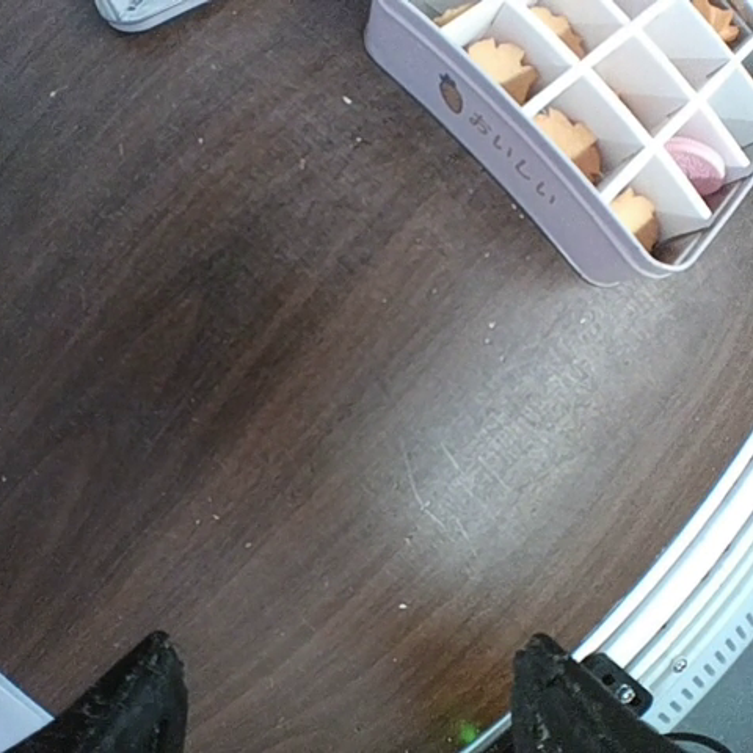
Which side of the pink cookie at pixel x=700, y=163 do I nudge, left or right, so it ends up farther from the middle of the image?
A: left
B: right
A
Sweeping the pink cookie at pixel x=700, y=163 farther from the golden cookie at pixel x=502, y=61: fingers go on which side of the pink cookie at pixel x=700, y=163, left or right, in the camera view?
A: right
B: left
B
